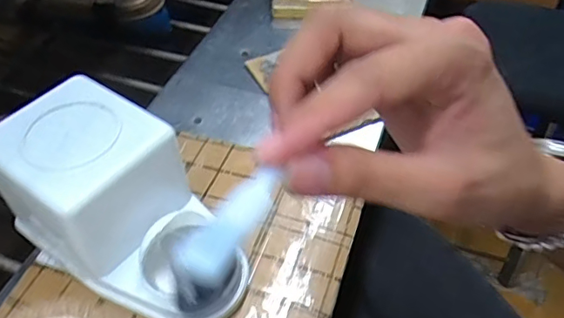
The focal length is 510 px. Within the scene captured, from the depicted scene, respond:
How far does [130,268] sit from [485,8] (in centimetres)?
83.2

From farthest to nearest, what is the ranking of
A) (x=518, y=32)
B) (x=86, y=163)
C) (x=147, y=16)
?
(x=518, y=32), (x=147, y=16), (x=86, y=163)

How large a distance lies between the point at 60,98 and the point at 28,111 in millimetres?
23

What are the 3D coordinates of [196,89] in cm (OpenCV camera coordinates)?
(-9.2, -7.4, 54.7)

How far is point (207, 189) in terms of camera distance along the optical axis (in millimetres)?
450

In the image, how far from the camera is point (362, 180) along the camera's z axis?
17.3cm

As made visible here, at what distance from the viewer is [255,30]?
0.63 m

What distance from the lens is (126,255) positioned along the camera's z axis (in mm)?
350

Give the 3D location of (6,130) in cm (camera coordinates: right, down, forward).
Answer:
(-18.8, -2.0, 34.8)

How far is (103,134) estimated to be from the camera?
13.76 inches

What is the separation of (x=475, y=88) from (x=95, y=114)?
26.9cm

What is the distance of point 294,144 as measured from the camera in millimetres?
162

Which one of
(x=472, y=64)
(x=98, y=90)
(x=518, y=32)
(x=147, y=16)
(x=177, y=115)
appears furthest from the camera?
(x=518, y=32)

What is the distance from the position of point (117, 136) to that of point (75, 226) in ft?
0.22

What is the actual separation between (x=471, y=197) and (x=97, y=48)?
0.62m

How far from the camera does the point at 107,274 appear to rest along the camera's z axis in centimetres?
35.4

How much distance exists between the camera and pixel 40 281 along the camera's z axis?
0.39 meters

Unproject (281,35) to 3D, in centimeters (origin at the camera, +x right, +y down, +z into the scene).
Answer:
(-0.1, -15.1, 62.9)

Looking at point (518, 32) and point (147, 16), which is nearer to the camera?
point (147, 16)

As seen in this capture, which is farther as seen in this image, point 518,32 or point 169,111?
point 518,32

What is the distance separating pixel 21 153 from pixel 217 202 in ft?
0.52

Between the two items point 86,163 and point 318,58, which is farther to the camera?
point 86,163

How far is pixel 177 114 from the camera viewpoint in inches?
20.68
